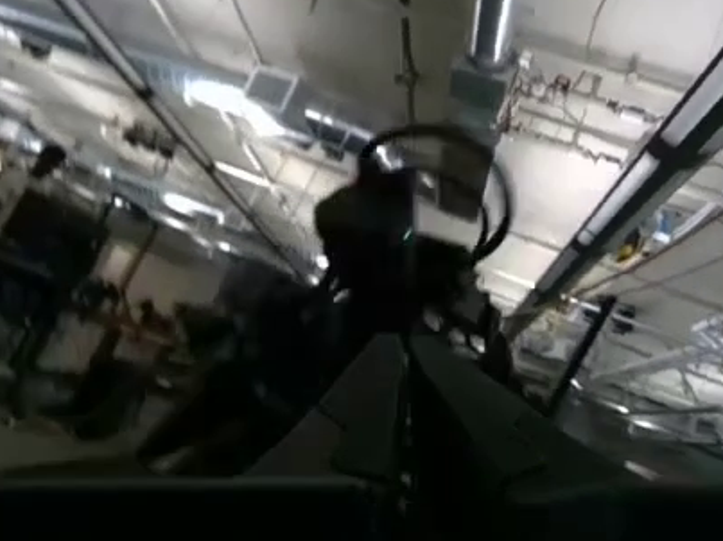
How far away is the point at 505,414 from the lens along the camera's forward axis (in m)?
0.073

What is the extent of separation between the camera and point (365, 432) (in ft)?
0.222

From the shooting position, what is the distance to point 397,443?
70 millimetres

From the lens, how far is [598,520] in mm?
41

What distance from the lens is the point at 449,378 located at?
8.5 cm

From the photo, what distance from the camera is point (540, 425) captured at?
0.230ft

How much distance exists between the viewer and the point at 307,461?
0.201 feet

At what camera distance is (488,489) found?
0.204ft

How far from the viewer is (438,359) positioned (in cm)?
9.3

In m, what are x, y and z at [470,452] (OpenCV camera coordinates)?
(0.013, 0.021, 0.068)

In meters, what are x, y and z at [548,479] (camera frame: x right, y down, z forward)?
(0.018, 0.021, 0.058)
